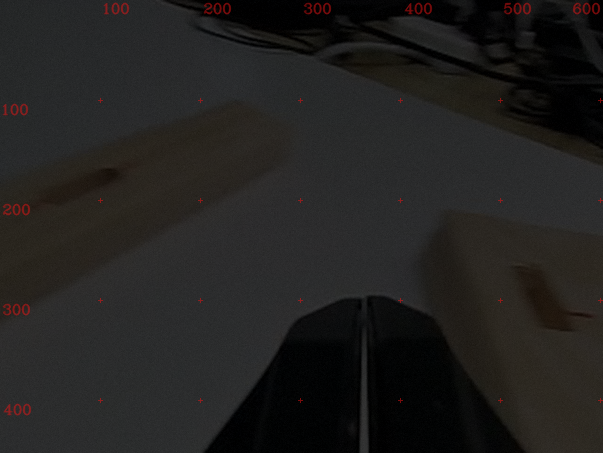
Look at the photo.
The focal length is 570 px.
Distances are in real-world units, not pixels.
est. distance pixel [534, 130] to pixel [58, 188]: 15.0 in
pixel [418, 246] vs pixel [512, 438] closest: Pixel [512, 438]
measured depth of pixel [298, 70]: 16.9 in
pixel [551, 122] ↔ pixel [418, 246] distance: 11.6 in
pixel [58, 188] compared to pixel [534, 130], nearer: Pixel [58, 188]
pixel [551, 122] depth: 18.3 in
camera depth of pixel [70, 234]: 7.1 in
